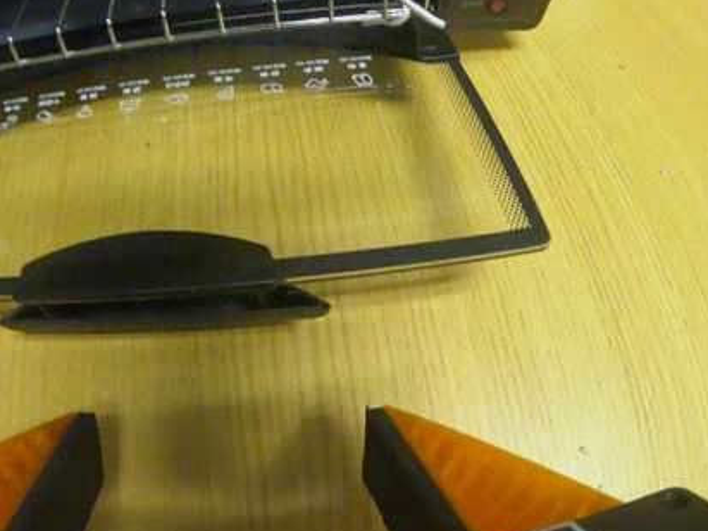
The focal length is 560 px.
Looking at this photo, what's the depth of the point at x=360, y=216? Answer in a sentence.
The point at x=360, y=216 is at a depth of 22.5 cm.
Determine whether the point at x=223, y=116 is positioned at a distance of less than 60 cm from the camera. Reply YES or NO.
YES
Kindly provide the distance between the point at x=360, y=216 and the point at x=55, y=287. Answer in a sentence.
The distance separating the point at x=360, y=216 and the point at x=55, y=287 is roughly 12.1 cm.
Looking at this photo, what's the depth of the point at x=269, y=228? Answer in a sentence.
The z-distance from the camera to the point at x=269, y=228 is 22.0 cm.
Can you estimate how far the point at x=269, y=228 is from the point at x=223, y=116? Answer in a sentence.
The direct distance between the point at x=223, y=116 and the point at x=269, y=228 works out to 7.2 cm.
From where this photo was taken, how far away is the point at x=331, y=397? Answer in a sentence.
Seen from the camera, the point at x=331, y=397 lies at a depth of 19.1 cm.
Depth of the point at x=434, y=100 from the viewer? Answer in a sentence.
The estimated depth of the point at x=434, y=100 from the camera is 25.9 cm.
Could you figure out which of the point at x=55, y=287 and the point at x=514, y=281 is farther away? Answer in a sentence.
Checking the point at x=55, y=287 against the point at x=514, y=281, the farther from the camera turns out to be the point at x=514, y=281.
